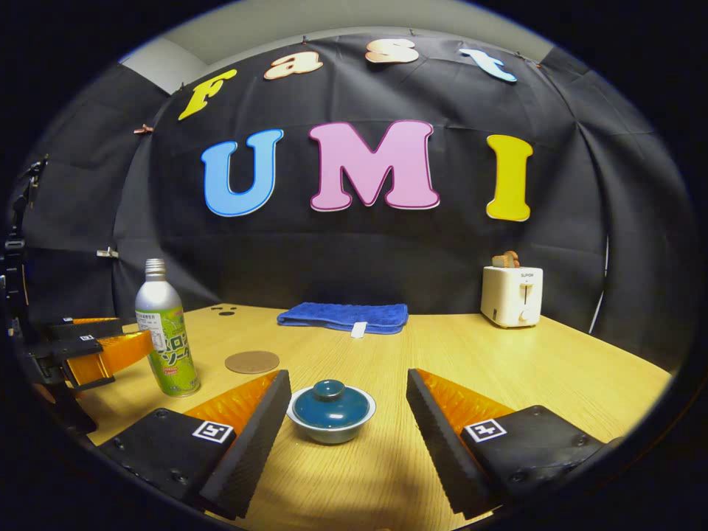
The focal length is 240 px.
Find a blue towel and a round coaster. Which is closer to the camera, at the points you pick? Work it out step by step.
Blue towel: at (332, 316), depth: about 65.3 cm
Round coaster: at (250, 362), depth: about 35.8 cm
Depths: 35.8 < 65.3
Closer to the camera: round coaster
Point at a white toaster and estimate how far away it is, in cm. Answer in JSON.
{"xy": [512, 285], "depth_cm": 46.7}
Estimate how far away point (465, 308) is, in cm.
70.2
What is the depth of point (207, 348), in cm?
39.9
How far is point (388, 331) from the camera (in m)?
0.557
